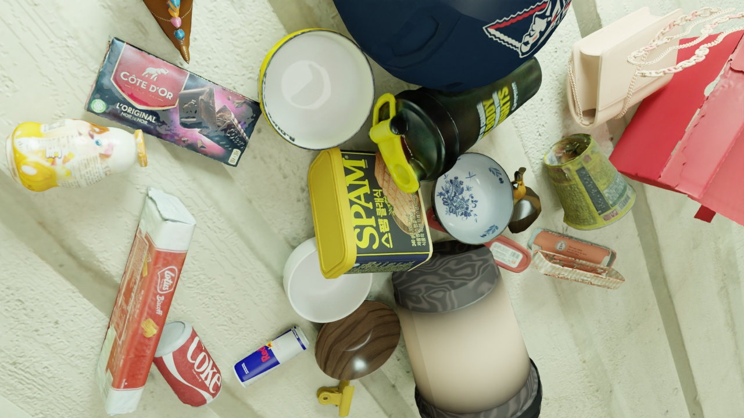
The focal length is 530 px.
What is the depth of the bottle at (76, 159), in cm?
48.5
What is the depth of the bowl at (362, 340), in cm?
70.2
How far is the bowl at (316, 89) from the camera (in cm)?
54.4
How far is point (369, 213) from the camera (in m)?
0.550
